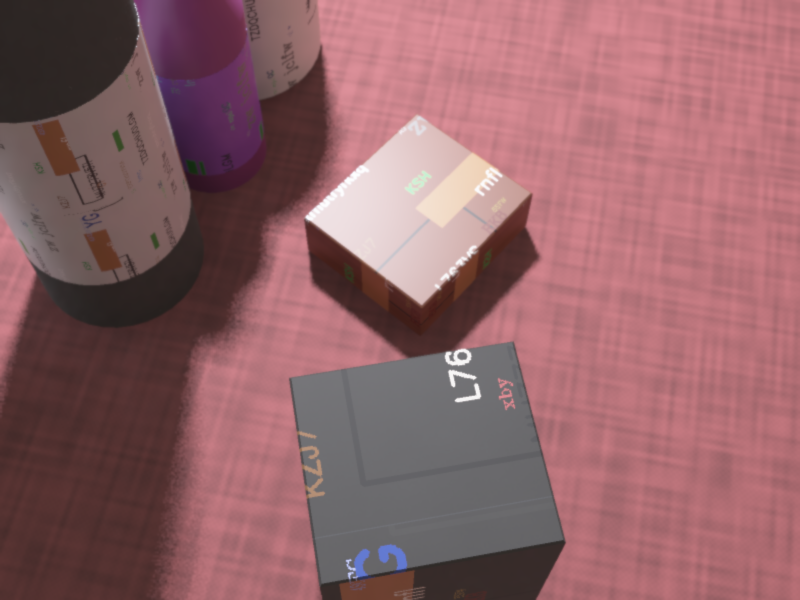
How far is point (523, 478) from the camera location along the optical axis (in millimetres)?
322

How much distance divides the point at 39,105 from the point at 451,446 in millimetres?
173

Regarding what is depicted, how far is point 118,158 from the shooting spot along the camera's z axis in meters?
0.391

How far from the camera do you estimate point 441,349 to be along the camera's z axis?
48.4 cm

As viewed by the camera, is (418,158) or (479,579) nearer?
(479,579)

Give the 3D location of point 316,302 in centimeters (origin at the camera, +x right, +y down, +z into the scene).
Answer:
(-3.8, 0.1, 49.5)

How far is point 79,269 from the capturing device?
1.446ft

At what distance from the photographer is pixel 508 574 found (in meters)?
0.336

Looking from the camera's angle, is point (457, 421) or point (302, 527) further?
point (302, 527)

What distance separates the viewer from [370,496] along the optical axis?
1.046 feet

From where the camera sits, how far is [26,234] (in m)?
0.426

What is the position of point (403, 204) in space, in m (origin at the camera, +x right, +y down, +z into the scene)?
(0.002, -0.043, 0.486)

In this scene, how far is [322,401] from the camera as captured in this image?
13.12 inches

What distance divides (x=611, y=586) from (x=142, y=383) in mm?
218

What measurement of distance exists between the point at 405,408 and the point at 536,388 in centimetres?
15.4

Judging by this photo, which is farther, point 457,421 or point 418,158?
point 418,158

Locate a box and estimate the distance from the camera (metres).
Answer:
[417, 223], 0.481 metres

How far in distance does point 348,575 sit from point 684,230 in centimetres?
28.0
